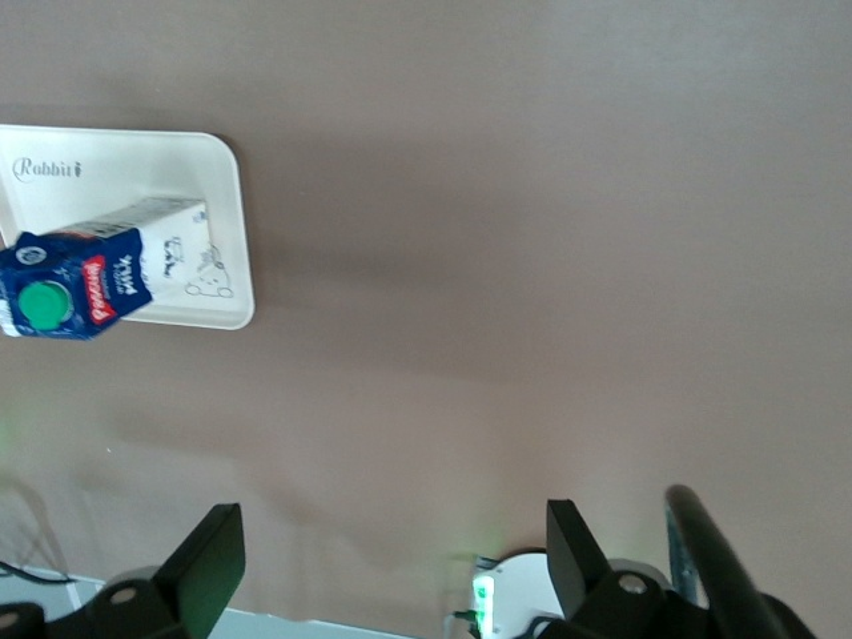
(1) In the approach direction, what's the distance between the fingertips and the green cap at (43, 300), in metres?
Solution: Approximately 0.233 m.
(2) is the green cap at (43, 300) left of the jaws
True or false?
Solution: True.
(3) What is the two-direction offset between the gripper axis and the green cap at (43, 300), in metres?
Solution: Left by 0.280 m, up by 0.050 m.
